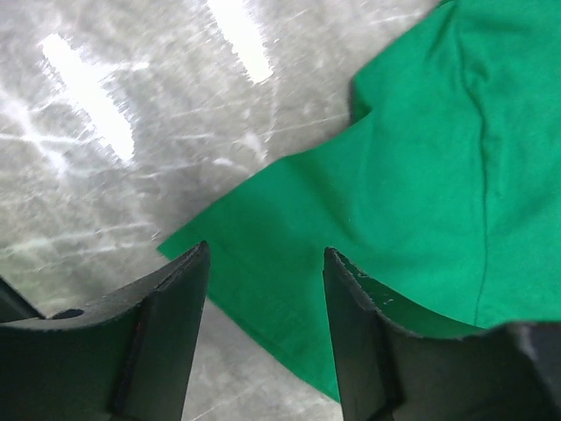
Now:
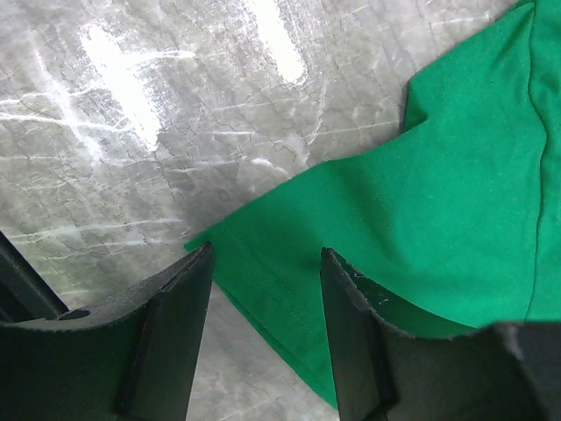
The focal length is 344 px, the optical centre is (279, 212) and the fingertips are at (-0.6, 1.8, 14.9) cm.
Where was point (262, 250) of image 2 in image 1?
[232, 245]
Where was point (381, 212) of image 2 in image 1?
[340, 200]
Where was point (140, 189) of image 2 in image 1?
[108, 196]
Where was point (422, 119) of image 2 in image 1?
[368, 111]
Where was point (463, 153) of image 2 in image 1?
[409, 139]
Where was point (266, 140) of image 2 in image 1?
[224, 141]
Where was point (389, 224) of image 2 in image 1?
[348, 211]
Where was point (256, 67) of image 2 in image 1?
[209, 73]
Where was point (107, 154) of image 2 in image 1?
[72, 166]
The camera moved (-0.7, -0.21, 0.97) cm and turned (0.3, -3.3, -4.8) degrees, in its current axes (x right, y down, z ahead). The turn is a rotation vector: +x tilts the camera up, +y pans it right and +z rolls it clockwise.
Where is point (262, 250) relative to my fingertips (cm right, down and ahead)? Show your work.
Same point in image 1: (232, 245)
Lens distortion: small
With the camera's turn undone = (232, 245) rotated by (-0.3, 3.3, 4.8) degrees = (249, 243)
Disparity in x = 249 - 262 = -13 px
Pixels from centre = 249 - 279 = -30 px
Depth = (focal length · move right - pixels from centre · move ahead) / disparity = (344 · (-0.7) - (-30) · 0.97) / (-13) = (-240.8 - (-29.1)) / (-13) = -211.7 / (-13) = 16.3 cm
Right of the camera = (x - centre x) · depth / focal length = (262 - 279) · 16.3 / 344 = -0.8 cm
Down from the camera = (y - centre y) · depth / focal length = (250 - 212) · 16.3 / 344 = 1.8 cm
Offset = (right, down, depth) - fingertips = (-0.8, 1.8, 16.3) - (-0.6, 1.8, 14.9) = (-0.2, 0.0, 1.4) cm
Between the fingers? maybe
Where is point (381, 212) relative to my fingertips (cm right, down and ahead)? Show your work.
Same point in image 1: (340, 200)
Lens distortion: small
With the camera's turn undone = (340, 200) rotated by (-0.3, 3.3, 4.8) degrees = (361, 208)
Disparity in x = 361 - 381 = -20 px
Pixels from centre = 361 - 279 = 82 px
Depth = (focal length · move right - pixels from centre · move ahead) / disparity = (344 · (-0.7) - 82 · 0.97) / (-20) = (-240.8 - 79.54) / (-20) = -320.34 / (-20) = 16.0 cm
Right of the camera = (x - centre x) · depth / focal length = (381 - 279) · 16.0 / 344 = 4.7 cm
Down from the camera = (y - centre y) · depth / focal length = (212 - 212) · 16.0 / 344 = 0.0 cm
Offset = (right, down, depth) - fingertips = (4.7, 0.0, 16.0) - (-0.6, 1.8, 14.9) = (5.3, -1.8, 1.1) cm
Between the fingers? no
